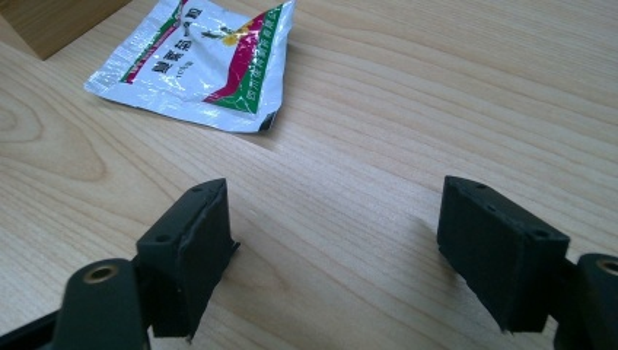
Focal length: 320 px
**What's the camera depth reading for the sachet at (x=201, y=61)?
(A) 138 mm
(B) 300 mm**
(A) 138 mm

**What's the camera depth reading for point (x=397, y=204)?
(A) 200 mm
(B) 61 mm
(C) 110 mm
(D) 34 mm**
(C) 110 mm

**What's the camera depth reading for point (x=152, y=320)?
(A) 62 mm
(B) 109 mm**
(A) 62 mm

